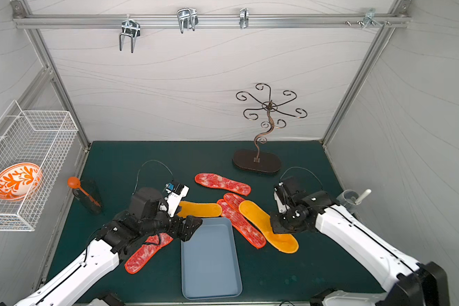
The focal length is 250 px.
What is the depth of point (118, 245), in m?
0.527
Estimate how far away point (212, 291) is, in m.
0.805
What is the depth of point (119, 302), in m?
0.683
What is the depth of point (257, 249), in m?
0.903
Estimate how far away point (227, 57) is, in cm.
94.8
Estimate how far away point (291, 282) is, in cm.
83.4
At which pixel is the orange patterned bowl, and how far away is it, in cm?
(16, 181), 67.5 cm
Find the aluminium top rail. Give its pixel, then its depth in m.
(20, 21), 0.790 m
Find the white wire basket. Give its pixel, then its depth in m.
(7, 185), 0.658 m
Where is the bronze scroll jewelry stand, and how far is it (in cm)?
(251, 159), 115.4 cm
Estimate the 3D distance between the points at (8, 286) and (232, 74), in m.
1.046
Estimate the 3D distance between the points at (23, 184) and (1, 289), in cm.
32.4
